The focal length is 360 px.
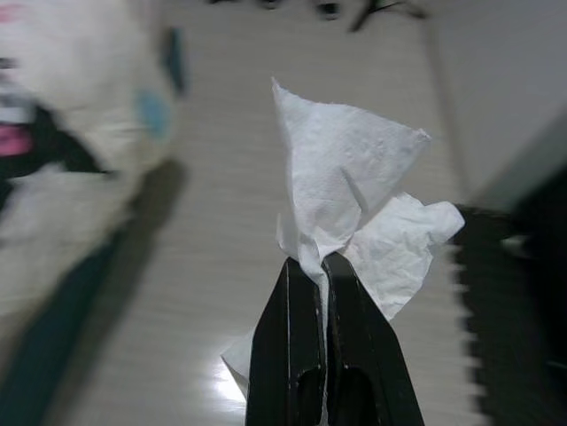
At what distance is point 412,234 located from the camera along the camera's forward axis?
0.124 metres

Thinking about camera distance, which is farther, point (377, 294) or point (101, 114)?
point (101, 114)

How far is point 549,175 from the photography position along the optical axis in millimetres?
858

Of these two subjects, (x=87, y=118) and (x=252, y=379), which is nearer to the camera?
(x=252, y=379)

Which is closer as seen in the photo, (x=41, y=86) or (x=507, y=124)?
(x=41, y=86)

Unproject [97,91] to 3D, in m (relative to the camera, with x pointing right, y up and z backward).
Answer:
(-0.261, 0.163, -0.493)

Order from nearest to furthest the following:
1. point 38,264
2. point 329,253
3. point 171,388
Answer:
point 329,253, point 38,264, point 171,388

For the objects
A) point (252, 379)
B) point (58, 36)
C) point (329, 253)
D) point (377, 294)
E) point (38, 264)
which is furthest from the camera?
point (58, 36)

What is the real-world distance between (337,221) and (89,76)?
510 millimetres

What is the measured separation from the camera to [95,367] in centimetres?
80.4

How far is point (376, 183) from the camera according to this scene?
111mm

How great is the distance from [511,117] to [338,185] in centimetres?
99.1

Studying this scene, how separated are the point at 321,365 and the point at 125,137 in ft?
1.791

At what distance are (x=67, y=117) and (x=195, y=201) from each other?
0.520m

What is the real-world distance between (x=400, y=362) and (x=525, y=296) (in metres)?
1.020

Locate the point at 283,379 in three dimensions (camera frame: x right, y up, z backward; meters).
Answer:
(0.000, -0.030, -0.064)

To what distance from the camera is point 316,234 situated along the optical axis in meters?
0.099

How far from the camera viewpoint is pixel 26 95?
41.8 cm

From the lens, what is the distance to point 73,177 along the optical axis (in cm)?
45.7

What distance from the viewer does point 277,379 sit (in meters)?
0.064

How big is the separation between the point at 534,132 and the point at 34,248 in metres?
0.977

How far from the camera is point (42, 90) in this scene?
0.433 m

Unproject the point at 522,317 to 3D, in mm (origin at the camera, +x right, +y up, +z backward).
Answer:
(568, -257, -866)
